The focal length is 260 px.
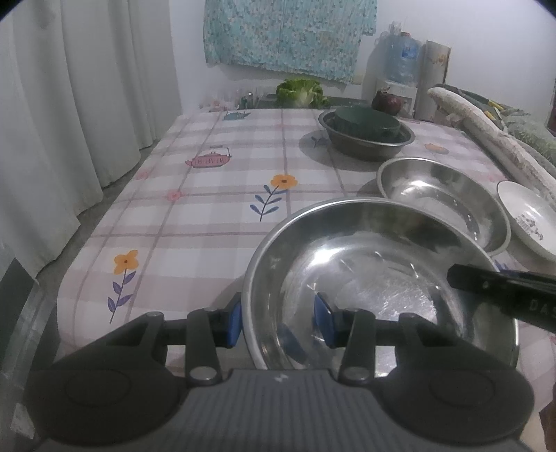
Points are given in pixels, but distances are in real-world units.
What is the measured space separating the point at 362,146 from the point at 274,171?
138mm

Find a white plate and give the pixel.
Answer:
(532, 216)

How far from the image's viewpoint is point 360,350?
7.1 centimetres

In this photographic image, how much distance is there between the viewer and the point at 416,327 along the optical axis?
82 mm

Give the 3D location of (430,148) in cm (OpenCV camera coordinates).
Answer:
(31.3, -18.3, 45.1)

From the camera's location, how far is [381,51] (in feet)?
5.13

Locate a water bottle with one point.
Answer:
(401, 59)

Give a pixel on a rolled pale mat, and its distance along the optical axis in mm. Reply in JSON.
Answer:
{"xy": [487, 129], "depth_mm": 496}

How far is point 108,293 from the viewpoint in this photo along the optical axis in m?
0.21

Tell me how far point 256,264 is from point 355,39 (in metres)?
2.19

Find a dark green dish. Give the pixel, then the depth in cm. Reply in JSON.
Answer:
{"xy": [365, 122], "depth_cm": 37.5}

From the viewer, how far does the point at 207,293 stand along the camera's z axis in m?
0.22

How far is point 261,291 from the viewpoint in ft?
0.51

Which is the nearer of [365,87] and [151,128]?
[151,128]

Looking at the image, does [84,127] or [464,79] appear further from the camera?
[464,79]

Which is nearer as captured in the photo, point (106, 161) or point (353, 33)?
point (106, 161)

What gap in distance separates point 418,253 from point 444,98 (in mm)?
851

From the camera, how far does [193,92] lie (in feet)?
5.41

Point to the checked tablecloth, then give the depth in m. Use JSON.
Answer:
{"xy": [215, 209], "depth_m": 0.302}

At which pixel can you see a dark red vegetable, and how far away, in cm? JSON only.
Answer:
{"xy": [387, 101], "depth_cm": 66.4}

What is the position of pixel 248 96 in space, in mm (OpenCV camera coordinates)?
(-253, -1119, 1845)

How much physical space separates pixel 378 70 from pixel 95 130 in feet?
6.72

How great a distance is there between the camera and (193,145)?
17.21 inches
